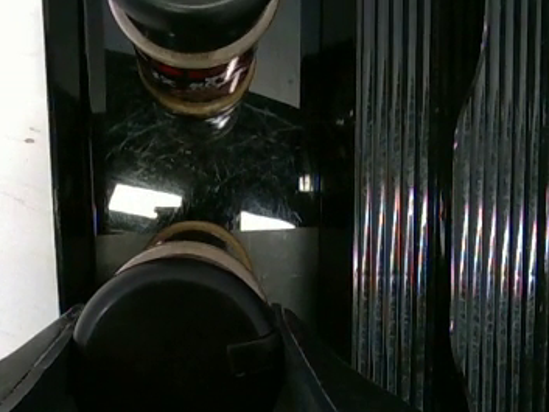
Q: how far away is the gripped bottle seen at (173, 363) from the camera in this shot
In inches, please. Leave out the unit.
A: 4.4
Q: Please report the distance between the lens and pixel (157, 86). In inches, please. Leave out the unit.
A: 7.4
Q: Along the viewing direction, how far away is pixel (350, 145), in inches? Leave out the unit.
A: 8.4
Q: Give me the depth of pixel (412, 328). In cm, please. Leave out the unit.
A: 21.1
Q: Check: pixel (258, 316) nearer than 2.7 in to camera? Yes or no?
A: No.
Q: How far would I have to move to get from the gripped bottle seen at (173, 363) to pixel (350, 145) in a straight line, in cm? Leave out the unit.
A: 12.2
